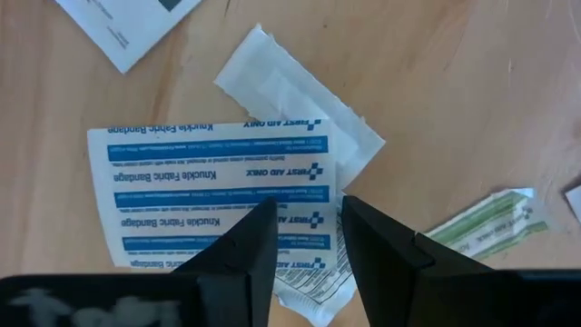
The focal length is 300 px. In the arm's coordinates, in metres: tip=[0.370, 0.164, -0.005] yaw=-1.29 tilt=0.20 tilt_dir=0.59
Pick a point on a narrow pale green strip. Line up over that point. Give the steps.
Narrow pale green strip: pixel (486, 218)
Going straight down, the gripper lands at: (317, 210)
Gap right in the image ≈ 0.064 m
Gap up in the image ≈ -0.004 m
Image right, in the arm's axes = (cos(yaw), sin(yaw)) = (cos(-1.29), sin(-1.29)) = (0.277, -0.961)
Image up, in the arm's axes = (-sin(yaw), cos(yaw)) = (0.961, 0.277)
Move = gap right × image right + gap up × image up = 0.064 × (0.277, -0.961) + (-0.004) × (0.961, 0.277) = (0.014, -0.063) m
Target = tip + move = (0.370, 0.164) + (0.014, -0.063) = (0.384, 0.101) m
Length of the move = √(0.014² + (-0.063)²) = 0.065 m
Lined up before the move (within 0.02 m)? 0.065 ≥ 0.02, so no
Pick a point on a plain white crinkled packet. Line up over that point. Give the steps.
Plain white crinkled packet: pixel (295, 94)
Going straight down, the gripper lands at: (317, 210)
Gap right in the image ≈ -0.009 m
Gap up in the image ≈ 0.042 m
Image right, in the arm's axes = (cos(yaw), sin(yaw)) = (cos(-1.29), sin(-1.29)) = (0.277, -0.961)
Image up, in the arm's axes = (-sin(yaw), cos(yaw)) = (0.961, 0.277)
Move = gap right × image right + gap up × image up = -0.009 × (0.277, -0.961) + 0.042 × (0.961, 0.277) = (0.038, 0.020) m
Target = tip + move = (0.370, 0.164) + (0.038, 0.020) = (0.408, 0.184) m
Length of the move = √(0.038² + 0.020²) = 0.043 m
Lined up before the move (within 0.02 m)? 0.043 ≥ 0.02, so no
